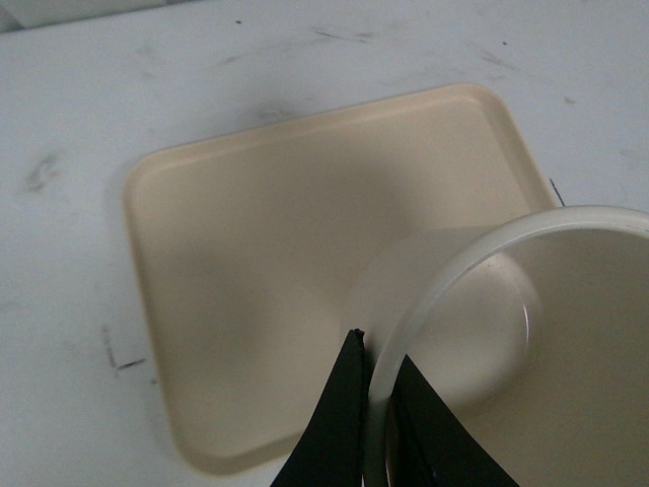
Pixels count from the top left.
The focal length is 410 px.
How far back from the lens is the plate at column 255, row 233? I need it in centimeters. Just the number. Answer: 27.7
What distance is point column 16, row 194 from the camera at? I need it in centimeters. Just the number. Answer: 26.8
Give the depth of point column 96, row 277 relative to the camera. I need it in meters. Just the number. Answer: 0.257
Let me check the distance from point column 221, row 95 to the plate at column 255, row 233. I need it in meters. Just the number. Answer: 0.116
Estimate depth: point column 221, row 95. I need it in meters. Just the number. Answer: 0.309
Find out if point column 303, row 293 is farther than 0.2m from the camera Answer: yes
